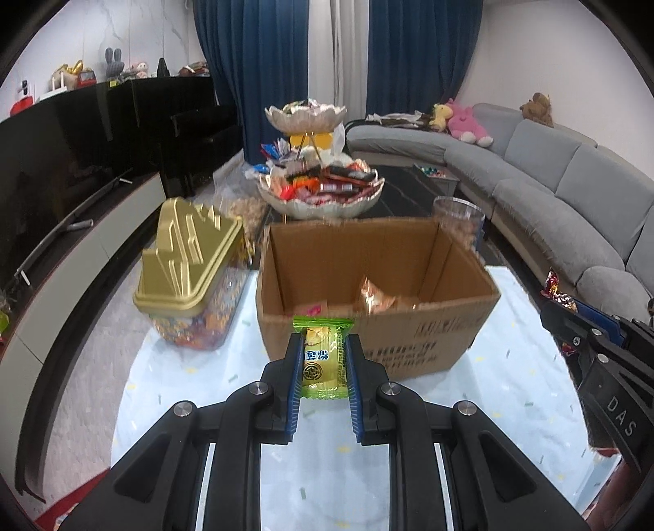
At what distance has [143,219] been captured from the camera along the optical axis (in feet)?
3.92

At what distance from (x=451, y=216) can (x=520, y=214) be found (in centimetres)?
87.1

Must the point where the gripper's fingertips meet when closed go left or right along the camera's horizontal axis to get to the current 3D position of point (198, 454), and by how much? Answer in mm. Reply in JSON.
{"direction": "left", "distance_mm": 37}

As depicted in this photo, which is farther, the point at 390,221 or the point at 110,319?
the point at 110,319

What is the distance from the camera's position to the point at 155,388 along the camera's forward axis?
0.900 ft

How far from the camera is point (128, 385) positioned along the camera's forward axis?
0.877 feet

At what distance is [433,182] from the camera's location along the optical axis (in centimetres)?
86.1

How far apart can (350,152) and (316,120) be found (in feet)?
4.79

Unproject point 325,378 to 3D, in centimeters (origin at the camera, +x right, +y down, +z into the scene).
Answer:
(0.1, 4.5, 10.7)

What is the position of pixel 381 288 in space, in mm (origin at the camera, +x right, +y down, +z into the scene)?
(89, 17, 380)

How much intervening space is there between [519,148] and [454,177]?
69.1 centimetres

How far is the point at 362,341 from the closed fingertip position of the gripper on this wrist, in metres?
0.10

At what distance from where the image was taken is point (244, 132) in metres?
2.20

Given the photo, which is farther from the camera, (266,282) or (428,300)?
(428,300)

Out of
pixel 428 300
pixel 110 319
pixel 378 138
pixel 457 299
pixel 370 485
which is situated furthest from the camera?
pixel 378 138

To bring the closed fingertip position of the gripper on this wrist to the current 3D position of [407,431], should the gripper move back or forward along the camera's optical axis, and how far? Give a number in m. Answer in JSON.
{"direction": "back", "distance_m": 0.074}

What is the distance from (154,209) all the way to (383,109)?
2259 mm

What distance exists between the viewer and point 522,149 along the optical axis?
128.4 centimetres

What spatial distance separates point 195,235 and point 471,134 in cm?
230.4

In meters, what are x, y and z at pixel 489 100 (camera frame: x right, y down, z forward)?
(1.807, -1.941, 1.776)

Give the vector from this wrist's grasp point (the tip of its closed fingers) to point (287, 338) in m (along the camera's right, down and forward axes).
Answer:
(-0.030, 0.016, 0.073)

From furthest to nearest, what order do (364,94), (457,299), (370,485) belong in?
(364,94) → (457,299) → (370,485)

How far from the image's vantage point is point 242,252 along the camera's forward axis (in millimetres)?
414

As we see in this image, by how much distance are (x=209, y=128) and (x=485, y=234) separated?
2.17 m

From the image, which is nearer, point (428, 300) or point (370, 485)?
point (370, 485)

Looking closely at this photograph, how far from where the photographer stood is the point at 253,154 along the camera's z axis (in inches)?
92.51

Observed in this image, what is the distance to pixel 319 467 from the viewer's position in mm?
218
